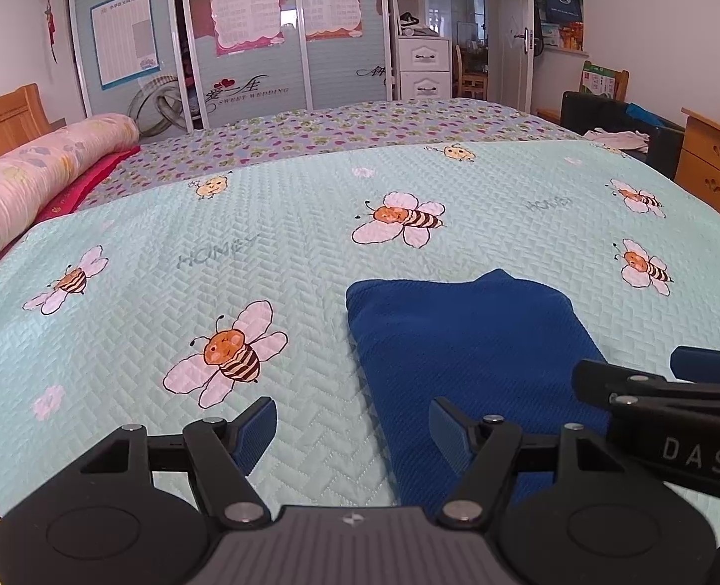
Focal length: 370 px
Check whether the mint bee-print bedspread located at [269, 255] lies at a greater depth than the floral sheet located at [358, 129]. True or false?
False
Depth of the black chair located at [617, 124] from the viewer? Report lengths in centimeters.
It's 157.7 centimeters away.
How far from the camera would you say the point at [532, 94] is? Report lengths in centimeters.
Looks like 245.2 centimeters.
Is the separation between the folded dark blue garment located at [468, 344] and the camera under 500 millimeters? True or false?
True
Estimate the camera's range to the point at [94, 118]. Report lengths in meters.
The camera is 1.088 meters from the point at [94, 118].
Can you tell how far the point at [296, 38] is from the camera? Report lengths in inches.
It's roughly 74.1 inches from the lens.
